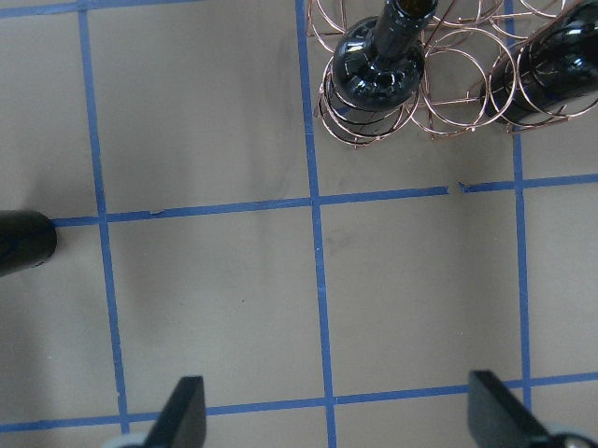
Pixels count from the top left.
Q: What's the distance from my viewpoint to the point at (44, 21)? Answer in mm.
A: Approximately 481 mm.
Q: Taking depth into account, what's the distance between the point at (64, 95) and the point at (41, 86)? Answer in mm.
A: Estimated: 28 mm.
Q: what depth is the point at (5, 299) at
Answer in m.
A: Its depth is about 0.503 m.
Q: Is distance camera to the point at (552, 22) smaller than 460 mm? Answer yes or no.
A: yes
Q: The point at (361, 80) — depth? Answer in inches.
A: Somewhere near 12.8 in.
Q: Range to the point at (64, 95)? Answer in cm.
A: The point at (64, 95) sits about 48.8 cm away.
